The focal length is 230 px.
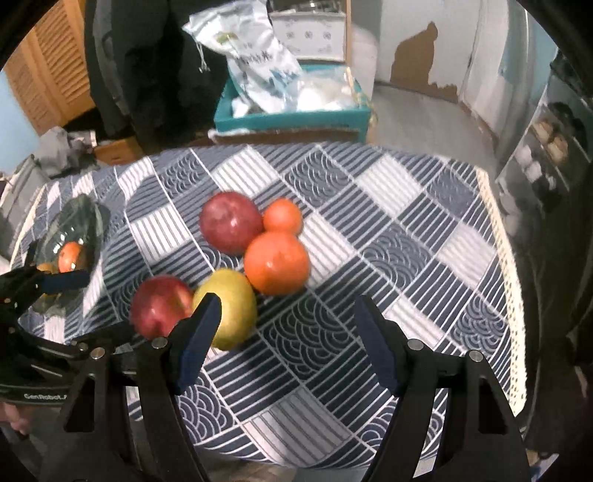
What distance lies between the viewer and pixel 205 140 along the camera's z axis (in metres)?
0.74

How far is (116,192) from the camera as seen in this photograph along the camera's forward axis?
0.33 m

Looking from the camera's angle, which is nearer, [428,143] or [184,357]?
[184,357]

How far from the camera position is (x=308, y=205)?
294mm

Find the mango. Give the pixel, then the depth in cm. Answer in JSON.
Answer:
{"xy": [229, 307], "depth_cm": 18.2}

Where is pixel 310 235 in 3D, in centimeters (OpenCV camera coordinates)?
(2.9, -0.5, 27.6)

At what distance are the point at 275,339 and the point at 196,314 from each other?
0.481ft

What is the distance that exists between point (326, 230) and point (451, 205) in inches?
7.61

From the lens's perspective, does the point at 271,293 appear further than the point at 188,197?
No

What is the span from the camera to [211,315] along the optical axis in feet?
0.33

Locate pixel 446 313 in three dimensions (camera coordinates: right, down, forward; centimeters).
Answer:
(18.3, 8.5, 20.5)

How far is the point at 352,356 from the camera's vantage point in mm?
202

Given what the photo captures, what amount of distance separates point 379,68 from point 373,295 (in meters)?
1.57

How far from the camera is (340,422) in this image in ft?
0.52

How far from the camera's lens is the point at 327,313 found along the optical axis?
229mm

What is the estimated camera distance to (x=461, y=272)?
0.22 meters

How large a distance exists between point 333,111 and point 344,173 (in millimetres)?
210

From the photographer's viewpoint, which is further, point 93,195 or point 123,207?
point 93,195
